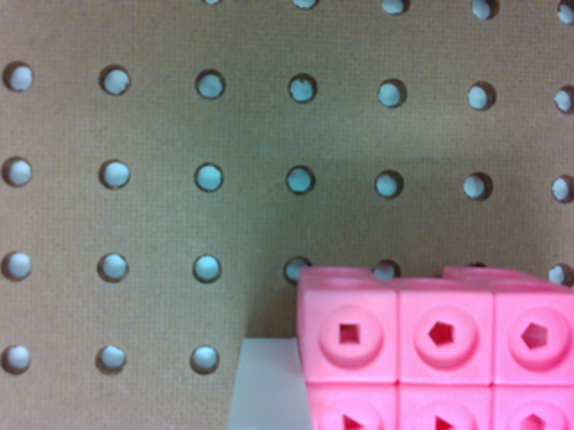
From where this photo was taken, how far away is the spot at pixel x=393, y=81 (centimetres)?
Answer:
Looks like 15.5 centimetres.
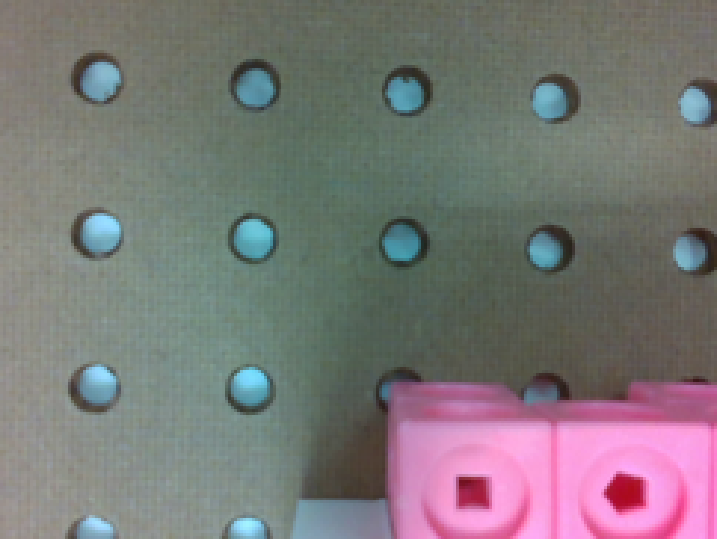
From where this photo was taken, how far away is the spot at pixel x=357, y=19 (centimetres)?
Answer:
Looks like 15.2 centimetres.
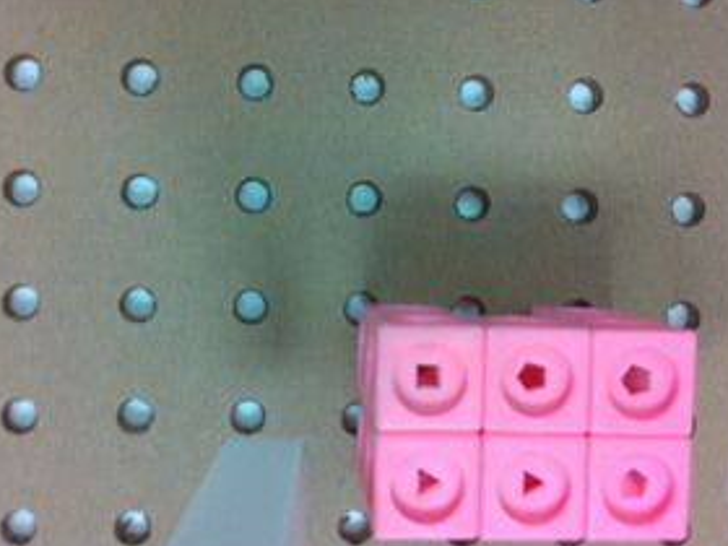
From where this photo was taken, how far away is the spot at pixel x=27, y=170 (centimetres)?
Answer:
Looks like 17.5 centimetres.
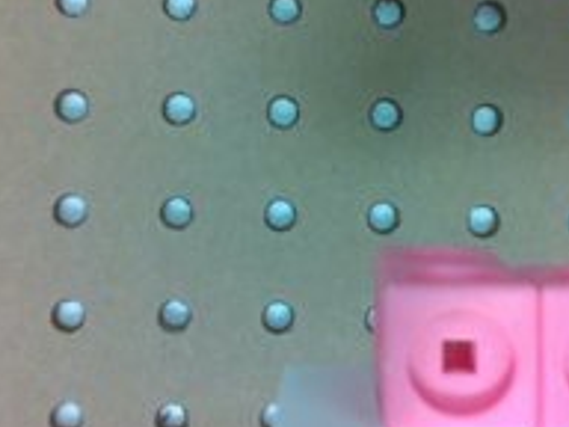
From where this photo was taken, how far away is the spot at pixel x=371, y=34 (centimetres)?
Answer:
Looks like 21.9 centimetres.
